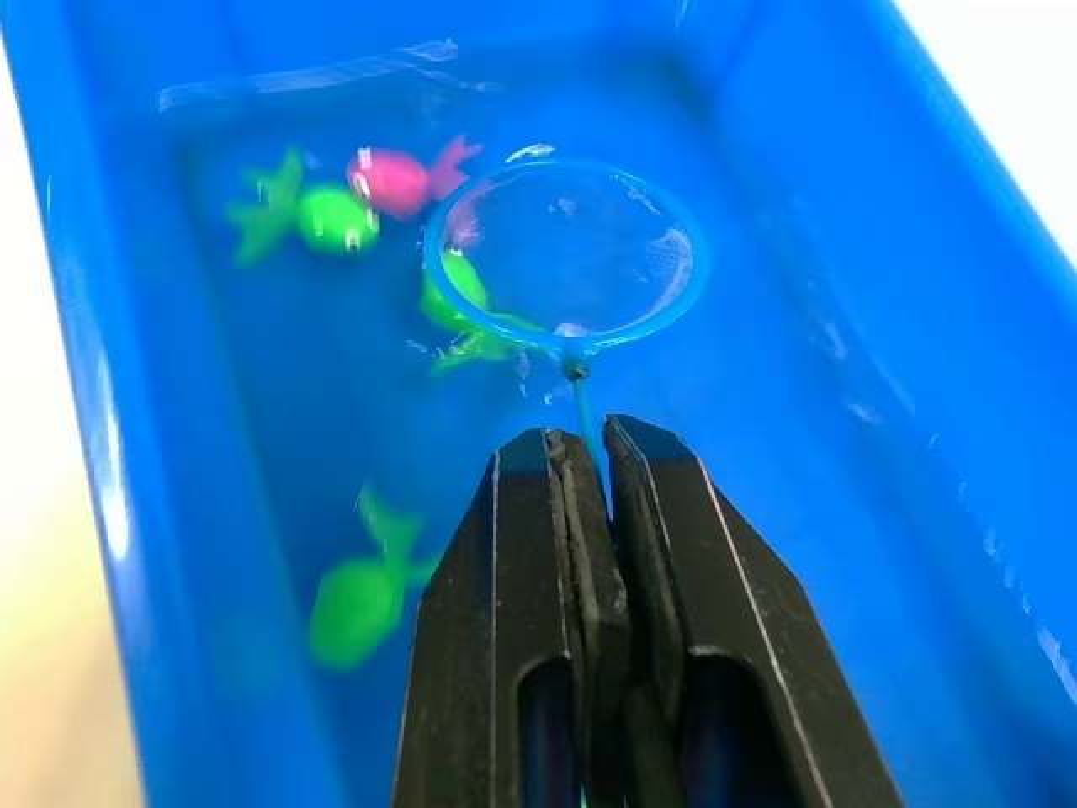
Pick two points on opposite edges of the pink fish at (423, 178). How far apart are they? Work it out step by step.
Actual size ≈ 3.3 cm
Opposite edges: (354, 188), (464, 173)
Apparent size = √((464 - 354)² + (188 - 173)²) = 111 px
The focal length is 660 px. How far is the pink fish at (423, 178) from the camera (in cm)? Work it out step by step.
Depth = focal length · actual size / apparent size = 660 · 3.3 / 111 = 19.6 cm
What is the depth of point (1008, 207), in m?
0.15
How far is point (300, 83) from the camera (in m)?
0.20
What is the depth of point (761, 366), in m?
0.19
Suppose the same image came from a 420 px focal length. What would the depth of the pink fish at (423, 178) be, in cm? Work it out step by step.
Depth = focal length · actual size / apparent size = 420 · 3.3 / 111 = 12.5 cm
